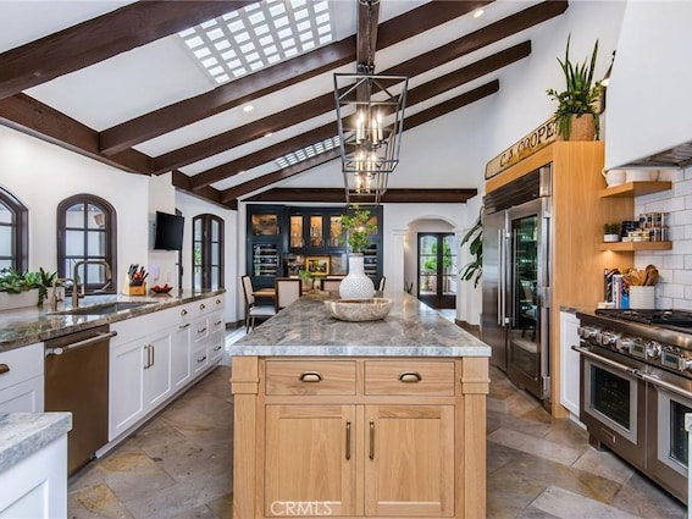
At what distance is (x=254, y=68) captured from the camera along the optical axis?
3338 mm

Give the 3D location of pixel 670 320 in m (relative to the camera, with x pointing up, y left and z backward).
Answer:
(-0.33, -1.76, -2.16)

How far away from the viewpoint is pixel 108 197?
4.33 meters

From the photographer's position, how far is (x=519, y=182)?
3.96 metres

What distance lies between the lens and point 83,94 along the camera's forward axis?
2985mm

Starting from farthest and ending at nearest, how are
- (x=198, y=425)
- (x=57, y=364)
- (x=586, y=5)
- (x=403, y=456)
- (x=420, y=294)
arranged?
1. (x=420, y=294)
2. (x=586, y=5)
3. (x=198, y=425)
4. (x=57, y=364)
5. (x=403, y=456)

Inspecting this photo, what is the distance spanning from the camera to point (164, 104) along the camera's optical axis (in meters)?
3.42

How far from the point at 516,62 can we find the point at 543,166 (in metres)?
2.92

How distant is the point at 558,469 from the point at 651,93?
2245 millimetres

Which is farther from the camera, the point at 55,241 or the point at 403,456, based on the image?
the point at 55,241

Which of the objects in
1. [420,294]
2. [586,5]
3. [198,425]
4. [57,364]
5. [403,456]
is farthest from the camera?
[420,294]

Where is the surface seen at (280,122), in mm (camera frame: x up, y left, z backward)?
(1461, 700, -4418)

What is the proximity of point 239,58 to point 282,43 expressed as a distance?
34cm

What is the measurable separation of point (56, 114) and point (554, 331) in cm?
415

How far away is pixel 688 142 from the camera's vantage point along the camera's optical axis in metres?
1.98

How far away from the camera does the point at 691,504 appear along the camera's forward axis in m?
0.88

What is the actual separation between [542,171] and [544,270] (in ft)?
2.74

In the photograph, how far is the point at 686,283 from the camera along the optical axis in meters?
2.66

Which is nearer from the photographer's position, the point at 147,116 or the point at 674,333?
the point at 674,333

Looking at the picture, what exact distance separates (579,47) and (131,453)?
5.25 metres

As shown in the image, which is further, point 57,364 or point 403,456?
point 57,364

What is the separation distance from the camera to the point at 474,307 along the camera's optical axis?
296 inches

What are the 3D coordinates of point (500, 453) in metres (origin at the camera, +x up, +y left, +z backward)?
(-1.29, -1.03, -2.70)
